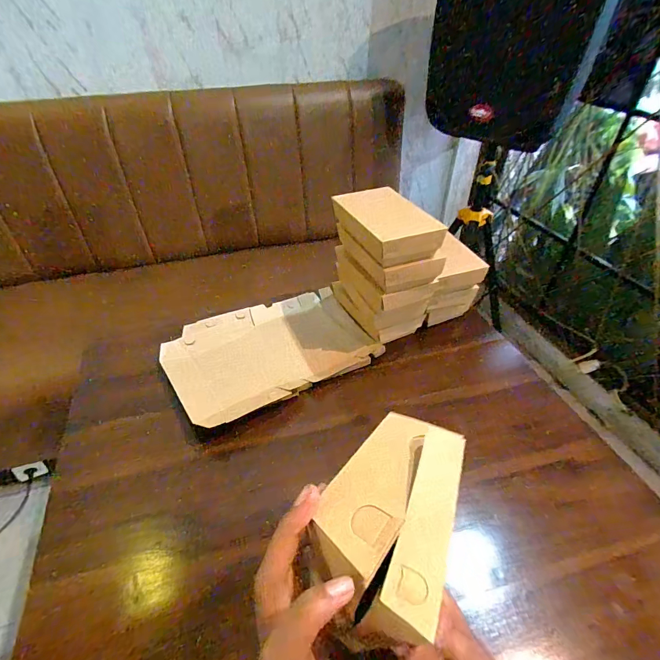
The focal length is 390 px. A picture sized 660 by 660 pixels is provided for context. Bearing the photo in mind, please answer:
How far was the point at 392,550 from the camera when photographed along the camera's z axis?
0.198 m

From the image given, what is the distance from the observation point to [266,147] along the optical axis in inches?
53.41

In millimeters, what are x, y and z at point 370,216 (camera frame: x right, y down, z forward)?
(65, -180, 617)

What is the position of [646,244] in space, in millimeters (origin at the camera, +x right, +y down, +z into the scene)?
(993, -270, 1222)

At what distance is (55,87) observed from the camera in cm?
118.3

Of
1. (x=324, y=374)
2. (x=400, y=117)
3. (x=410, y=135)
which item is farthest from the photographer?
(x=410, y=135)

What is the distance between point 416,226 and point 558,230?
1.287 meters

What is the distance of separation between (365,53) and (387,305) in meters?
1.209

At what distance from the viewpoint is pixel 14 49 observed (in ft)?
3.647

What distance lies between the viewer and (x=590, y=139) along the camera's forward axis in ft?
4.783

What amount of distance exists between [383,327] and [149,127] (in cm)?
102.6

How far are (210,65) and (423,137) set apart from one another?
0.846 meters

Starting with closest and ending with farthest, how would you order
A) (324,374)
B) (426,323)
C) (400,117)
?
(324,374)
(426,323)
(400,117)

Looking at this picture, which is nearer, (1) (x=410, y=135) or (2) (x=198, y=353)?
(2) (x=198, y=353)

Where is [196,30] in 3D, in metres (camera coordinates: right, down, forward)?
(-0.415, -0.931, 1.210)

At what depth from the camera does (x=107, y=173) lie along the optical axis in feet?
3.809

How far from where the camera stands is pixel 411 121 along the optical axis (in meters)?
1.562

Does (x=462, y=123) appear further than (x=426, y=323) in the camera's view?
Yes

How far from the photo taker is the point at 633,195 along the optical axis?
1.703m

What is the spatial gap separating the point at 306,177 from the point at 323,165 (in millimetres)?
78

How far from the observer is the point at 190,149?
1.258m

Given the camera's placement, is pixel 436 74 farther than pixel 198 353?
Yes

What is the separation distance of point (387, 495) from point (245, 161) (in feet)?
4.428
